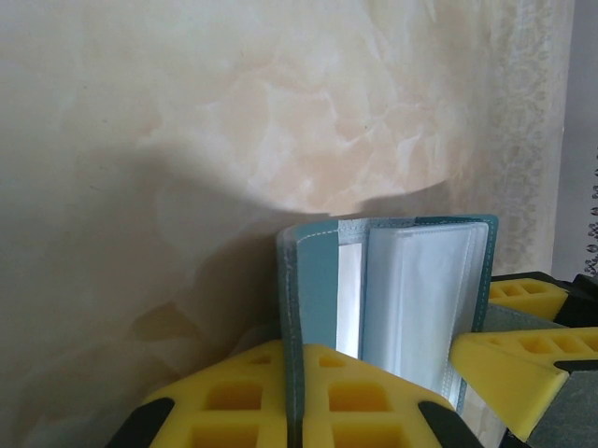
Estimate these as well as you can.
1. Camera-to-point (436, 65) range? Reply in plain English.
15.8cm.
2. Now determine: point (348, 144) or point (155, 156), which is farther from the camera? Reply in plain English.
Point (348, 144) is further.
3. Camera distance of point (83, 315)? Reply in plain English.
Its depth is about 6.0cm.
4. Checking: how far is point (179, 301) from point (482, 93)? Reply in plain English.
Roughly 21.0cm.
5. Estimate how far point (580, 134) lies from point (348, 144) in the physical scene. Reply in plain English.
About 60.0cm apart.
